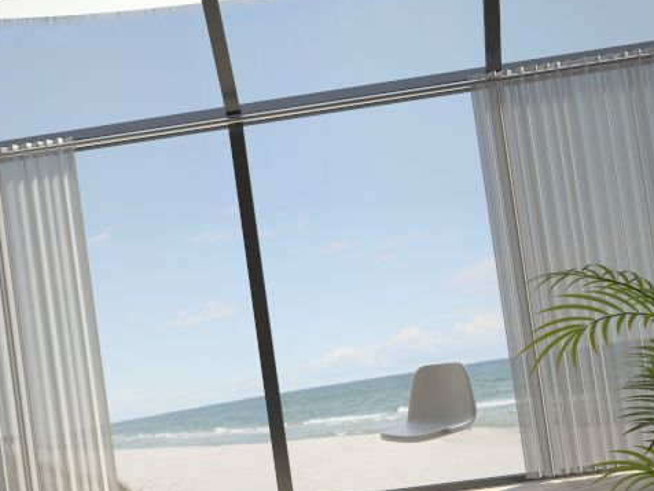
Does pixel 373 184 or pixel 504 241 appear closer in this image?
pixel 504 241

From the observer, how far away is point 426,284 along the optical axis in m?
16.6

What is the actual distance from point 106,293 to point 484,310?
508 centimetres

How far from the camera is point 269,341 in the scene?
637cm

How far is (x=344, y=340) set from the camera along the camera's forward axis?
1660 cm

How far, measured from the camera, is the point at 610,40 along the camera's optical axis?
639 inches

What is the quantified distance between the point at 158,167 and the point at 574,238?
10949 millimetres

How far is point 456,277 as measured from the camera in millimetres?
16544

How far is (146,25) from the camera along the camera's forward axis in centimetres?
1670

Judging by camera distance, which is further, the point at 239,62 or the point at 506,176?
the point at 239,62

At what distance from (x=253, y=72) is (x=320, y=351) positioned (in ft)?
13.0

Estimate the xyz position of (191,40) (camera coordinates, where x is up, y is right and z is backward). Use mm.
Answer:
(2821, -1871, -16787)

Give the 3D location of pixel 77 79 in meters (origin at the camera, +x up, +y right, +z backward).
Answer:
(2.25, -3.38, -16.39)

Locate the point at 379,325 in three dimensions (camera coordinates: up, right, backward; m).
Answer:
(-1.09, 0.71, -16.61)

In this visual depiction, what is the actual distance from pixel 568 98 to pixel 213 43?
1826mm

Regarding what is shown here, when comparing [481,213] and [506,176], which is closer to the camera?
[506,176]

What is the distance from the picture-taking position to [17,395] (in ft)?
20.7

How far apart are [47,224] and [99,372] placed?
82 centimetres

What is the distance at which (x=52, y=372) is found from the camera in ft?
20.6

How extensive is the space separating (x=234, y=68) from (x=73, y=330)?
429 inches

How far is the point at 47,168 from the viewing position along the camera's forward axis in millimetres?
6388
